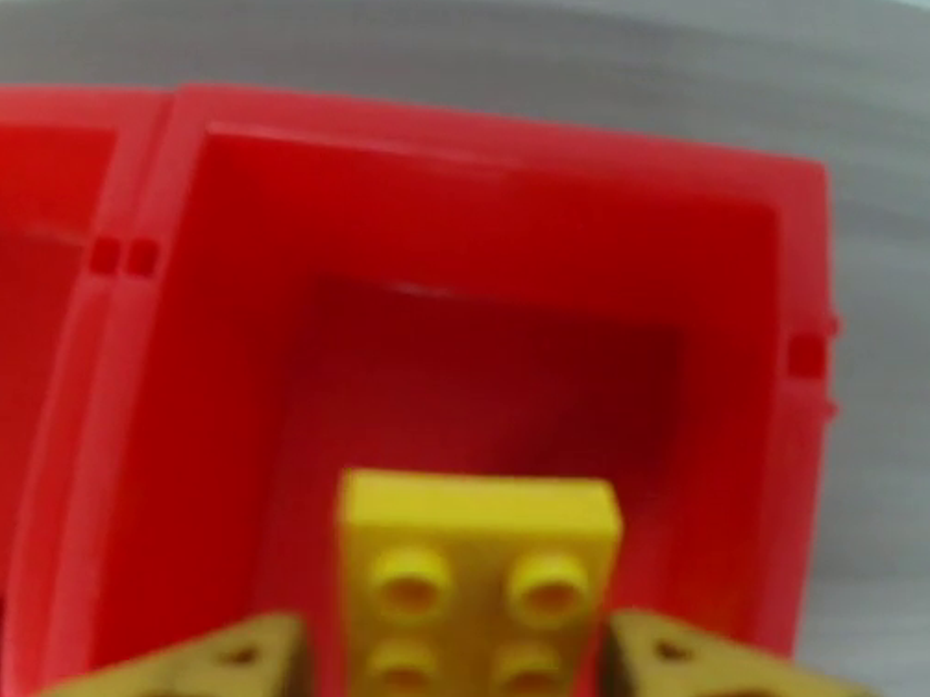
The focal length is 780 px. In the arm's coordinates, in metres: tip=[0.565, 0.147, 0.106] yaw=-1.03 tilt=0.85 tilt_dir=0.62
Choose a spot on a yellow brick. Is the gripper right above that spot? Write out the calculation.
Yellow brick: at (472, 579)
Where the gripper would land: (479, 649)
Gap right in the image ≈ 0.000 m
Gap up in the image ≈ 0.009 m
Image right, in the arm's axes = (cos(yaw), sin(yaw)) = (cos(-1.03), sin(-1.03)) = (0.515, -0.857)
Image up, in the arm's axes = (-sin(yaw), cos(yaw)) = (0.857, 0.515)
Move = gap right * image right + gap up * image up = 0.000 * (0.515, -0.857) + 0.009 * (0.857, 0.515) = (0.008, 0.005) m
New position = tip + move = (0.565, 0.147) + (0.008, 0.005) = (0.573, 0.152) m
Distance to move = sqrt(0.008^2 + 0.005^2) = 0.009 m
Lined up (within 0.02 m)? 0.009 < 0.02, so yes
